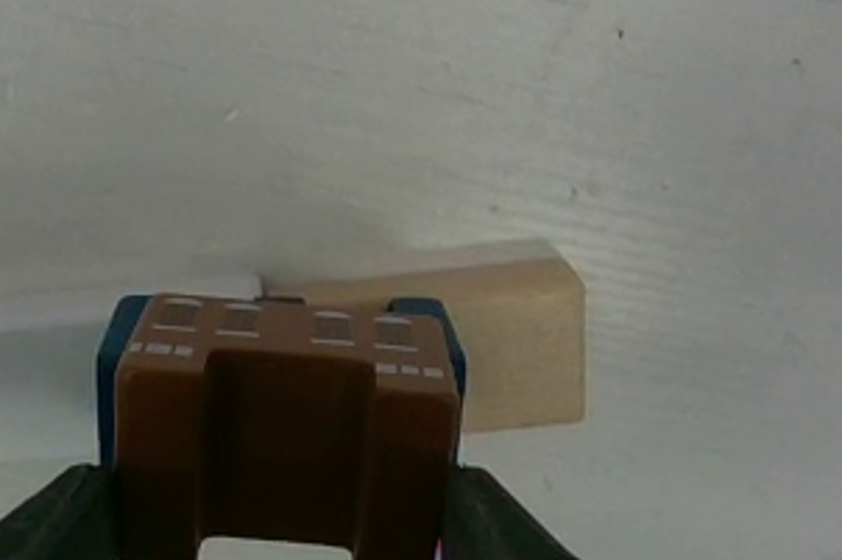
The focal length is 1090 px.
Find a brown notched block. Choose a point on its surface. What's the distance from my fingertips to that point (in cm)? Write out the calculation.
Where the fingertips would meet: pixel (266, 539), depth ≈ 14.8 cm
Brown notched block: pixel (288, 430), depth ≈ 14.9 cm
Ahead = object depth - fingertip depth = 14.9 - 14.8 = 0.1 cm
Right of the fingertips ≈ 0.3 cm
Down from the fingertips ≈ -1.5 cm
Total distance = sqrt(ahead^2 + right^2 + down^2) = sqrt(0.1^2 + 0.3^2 + (-1.5)^2) = 1.5 cm
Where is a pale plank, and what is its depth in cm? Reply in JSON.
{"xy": [522, 338], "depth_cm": 21.6}
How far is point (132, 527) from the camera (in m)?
0.15
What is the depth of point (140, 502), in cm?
14.5
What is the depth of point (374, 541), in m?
0.15
